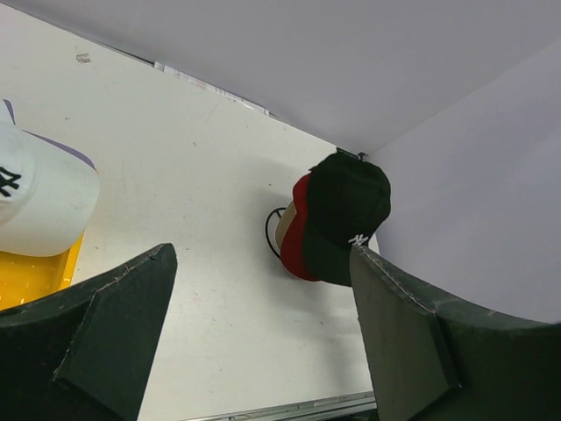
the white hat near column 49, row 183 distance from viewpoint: 46cm
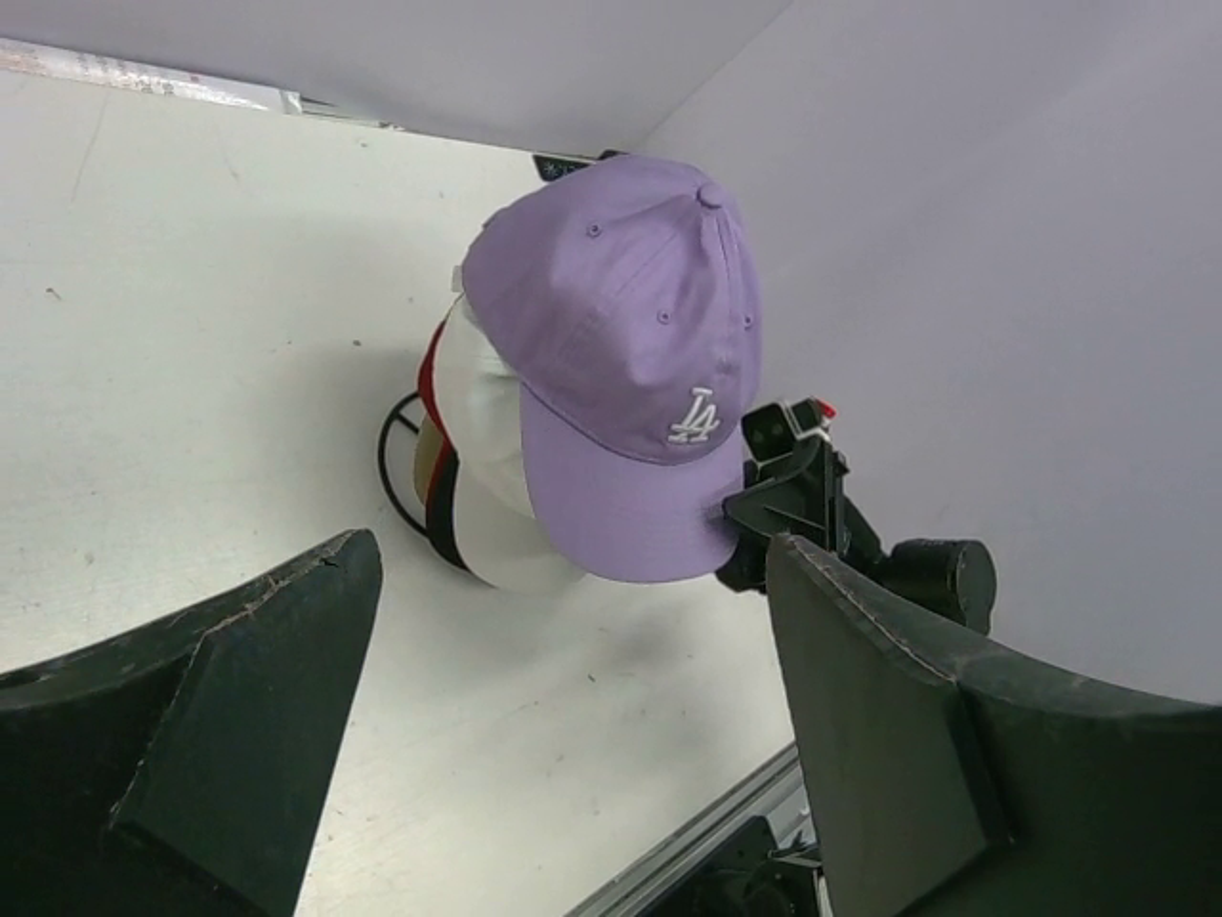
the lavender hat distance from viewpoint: 39cm
